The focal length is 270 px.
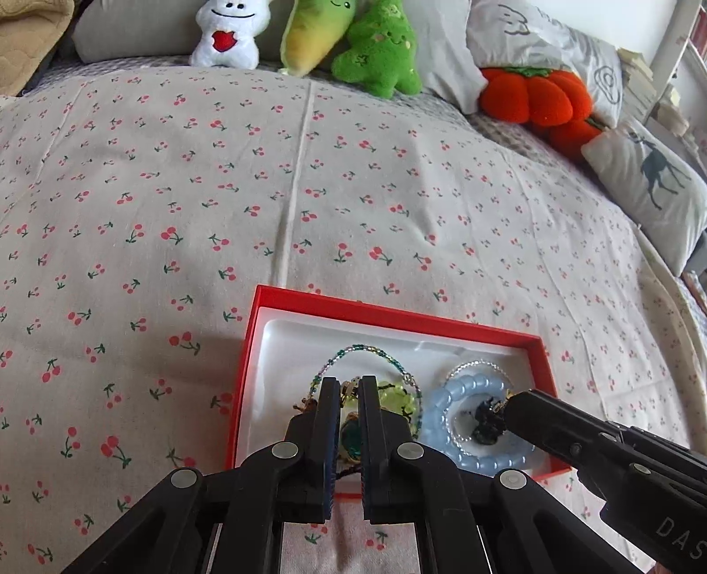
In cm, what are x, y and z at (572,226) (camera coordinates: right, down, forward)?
(32.3, -10.4, 39.3)

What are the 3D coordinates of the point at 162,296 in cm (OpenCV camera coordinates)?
(-12.2, 0.0, 18.1)

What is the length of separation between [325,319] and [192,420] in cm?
9.0

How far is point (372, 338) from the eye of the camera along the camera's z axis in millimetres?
168

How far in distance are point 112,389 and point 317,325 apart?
0.402 feet

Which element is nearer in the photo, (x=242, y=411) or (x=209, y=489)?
(x=209, y=489)

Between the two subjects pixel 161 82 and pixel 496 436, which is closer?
pixel 496 436

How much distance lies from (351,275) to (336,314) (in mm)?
73

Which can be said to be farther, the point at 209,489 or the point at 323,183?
the point at 323,183

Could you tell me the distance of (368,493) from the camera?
0.067m

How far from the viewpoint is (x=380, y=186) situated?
1.001ft

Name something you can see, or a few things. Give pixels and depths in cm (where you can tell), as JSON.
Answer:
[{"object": "green beaded necklace", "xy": [354, 351]}, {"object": "cherry-print bedsheet", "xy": [177, 199], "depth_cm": 22.8}, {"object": "shallow red cardboard box", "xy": [398, 316], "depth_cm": 16.7}]

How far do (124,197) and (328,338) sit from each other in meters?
0.212

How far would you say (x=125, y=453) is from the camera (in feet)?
0.392

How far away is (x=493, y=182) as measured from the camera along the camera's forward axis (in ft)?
1.204

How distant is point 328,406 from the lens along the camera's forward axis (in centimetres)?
9.8

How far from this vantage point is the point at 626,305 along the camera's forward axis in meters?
0.348

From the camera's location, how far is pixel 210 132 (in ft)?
0.893
